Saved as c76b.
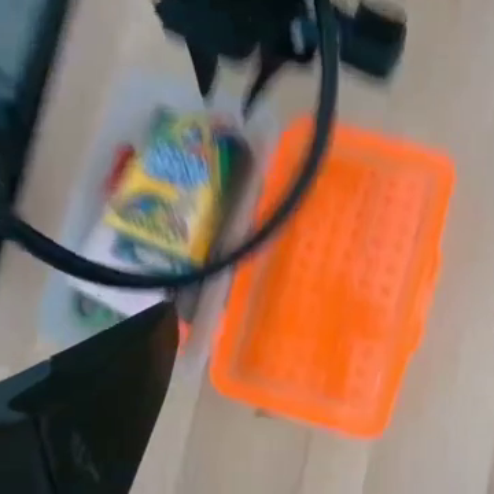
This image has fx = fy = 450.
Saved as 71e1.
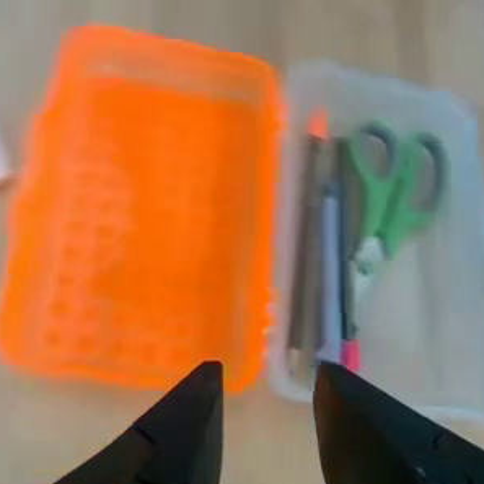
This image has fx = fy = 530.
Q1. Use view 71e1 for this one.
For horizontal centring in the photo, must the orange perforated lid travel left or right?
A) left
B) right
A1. B

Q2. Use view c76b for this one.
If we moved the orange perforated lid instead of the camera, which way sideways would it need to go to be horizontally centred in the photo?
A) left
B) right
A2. A

